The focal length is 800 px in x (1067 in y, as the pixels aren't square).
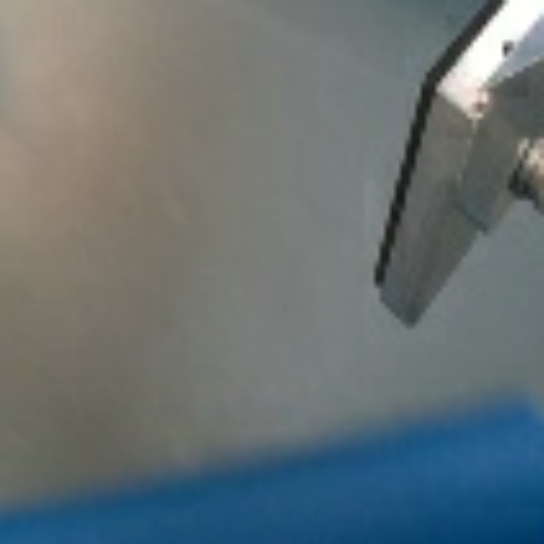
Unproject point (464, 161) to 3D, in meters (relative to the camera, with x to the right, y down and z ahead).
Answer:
(0.027, -0.012, 0.119)

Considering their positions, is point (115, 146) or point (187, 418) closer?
point (187, 418)

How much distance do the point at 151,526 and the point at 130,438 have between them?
0.051 metres

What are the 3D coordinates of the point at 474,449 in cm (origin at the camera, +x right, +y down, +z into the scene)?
(4.9, 3.2, 20.3)

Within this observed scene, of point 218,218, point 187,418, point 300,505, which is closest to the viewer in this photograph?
point 300,505

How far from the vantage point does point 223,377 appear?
0.795ft

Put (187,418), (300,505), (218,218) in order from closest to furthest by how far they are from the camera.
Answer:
1. (300,505)
2. (187,418)
3. (218,218)

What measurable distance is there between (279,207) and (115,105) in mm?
64

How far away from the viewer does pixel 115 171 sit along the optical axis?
0.872 ft

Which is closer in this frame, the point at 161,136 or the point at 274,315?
the point at 274,315

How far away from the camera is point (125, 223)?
0.848ft

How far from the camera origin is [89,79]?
27.9 centimetres

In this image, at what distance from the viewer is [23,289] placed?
0.243 meters

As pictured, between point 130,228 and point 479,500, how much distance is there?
12.3 centimetres

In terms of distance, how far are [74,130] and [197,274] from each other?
5.9 centimetres

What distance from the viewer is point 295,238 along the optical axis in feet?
0.873

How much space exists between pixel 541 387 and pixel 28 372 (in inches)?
6.16

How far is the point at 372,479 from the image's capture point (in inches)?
7.68

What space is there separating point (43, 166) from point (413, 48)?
0.143 metres

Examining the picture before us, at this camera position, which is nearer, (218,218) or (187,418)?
(187,418)

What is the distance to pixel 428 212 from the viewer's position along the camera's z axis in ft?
0.422

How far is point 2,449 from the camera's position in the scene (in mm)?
222

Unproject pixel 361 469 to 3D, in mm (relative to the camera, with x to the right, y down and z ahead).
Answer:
(21, 35, 196)
